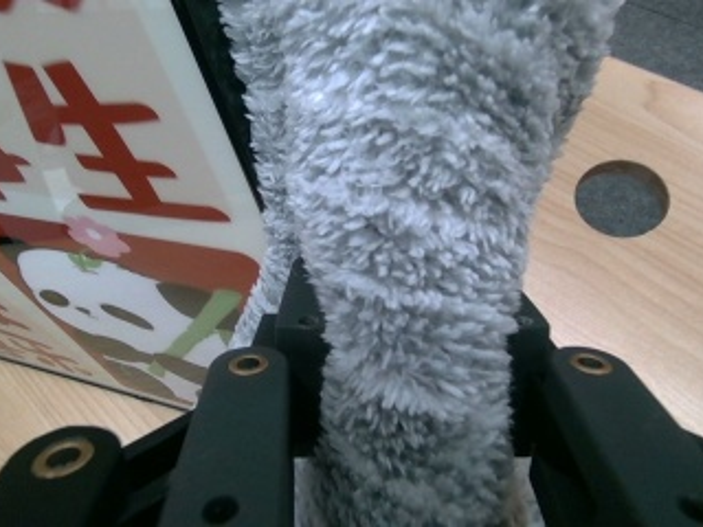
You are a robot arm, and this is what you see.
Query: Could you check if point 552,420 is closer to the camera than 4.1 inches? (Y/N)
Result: Y
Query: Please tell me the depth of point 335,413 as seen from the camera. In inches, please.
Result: 3.0 inches
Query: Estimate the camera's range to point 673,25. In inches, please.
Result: 40.0 inches
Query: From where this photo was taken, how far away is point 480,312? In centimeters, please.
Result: 7.2 centimeters
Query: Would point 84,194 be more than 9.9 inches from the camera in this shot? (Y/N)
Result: N
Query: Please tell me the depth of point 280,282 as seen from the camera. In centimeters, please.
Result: 10.3 centimeters
